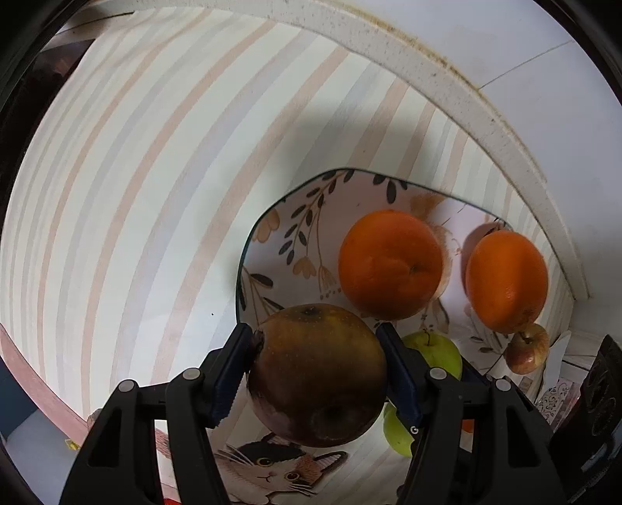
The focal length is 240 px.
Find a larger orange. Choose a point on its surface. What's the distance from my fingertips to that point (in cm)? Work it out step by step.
Where the fingertips would meet: pixel (312, 325), depth ≈ 13.1 cm
Larger orange: pixel (389, 255), depth ≈ 11.2 cm
Ahead = object depth − fingertip depth = 11.2 − 13.1 = -1.9 cm
Right of the fingertips ≈ 3.8 cm
Down from the fingertips ≈ -3.9 cm
Distance = √(ahead² + right² + down²) = √((-1.9)² + 3.8² + (-3.9)²) = 5.8 cm
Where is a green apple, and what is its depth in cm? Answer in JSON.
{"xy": [437, 349], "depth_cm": 11.8}
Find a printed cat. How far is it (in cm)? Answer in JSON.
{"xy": [273, 460], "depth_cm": 16.7}
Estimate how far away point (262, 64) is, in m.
0.14
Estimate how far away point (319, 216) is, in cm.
14.7
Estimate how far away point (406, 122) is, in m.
0.17
